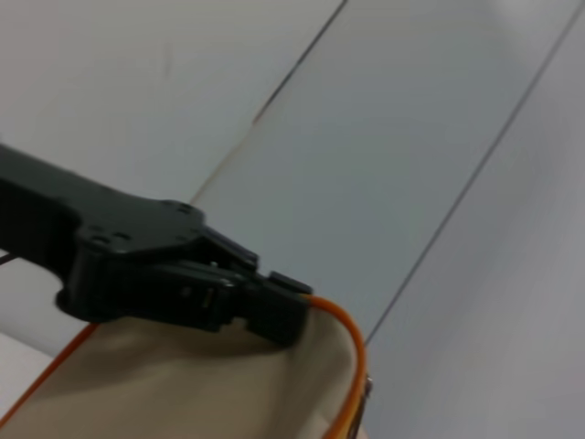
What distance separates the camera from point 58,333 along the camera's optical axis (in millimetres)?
814

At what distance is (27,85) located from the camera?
0.67 metres

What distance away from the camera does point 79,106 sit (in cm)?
71.6

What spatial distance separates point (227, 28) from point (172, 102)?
0.13 meters

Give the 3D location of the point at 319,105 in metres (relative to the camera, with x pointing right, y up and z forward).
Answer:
(0.029, 0.164, 0.786)

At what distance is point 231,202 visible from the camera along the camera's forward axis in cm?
78.7

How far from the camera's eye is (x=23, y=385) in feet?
2.20

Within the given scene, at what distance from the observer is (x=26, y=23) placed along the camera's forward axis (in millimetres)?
651

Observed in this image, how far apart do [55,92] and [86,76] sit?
4.4cm

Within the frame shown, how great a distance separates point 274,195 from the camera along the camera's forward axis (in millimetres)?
749

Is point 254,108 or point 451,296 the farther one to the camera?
point 254,108

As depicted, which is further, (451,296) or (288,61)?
(288,61)

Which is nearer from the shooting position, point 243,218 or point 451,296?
point 451,296

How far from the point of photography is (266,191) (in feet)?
2.49

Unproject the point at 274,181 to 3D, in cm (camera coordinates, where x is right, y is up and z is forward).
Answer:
(-3.3, 5.4, 76.1)

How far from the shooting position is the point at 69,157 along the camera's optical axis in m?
0.73

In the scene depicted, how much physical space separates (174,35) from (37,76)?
0.18m

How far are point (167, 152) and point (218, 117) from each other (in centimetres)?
9.3

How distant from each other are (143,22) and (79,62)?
0.319 feet

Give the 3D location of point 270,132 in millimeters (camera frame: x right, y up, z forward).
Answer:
(-42, 130, 813)

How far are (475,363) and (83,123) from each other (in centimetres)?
55.4
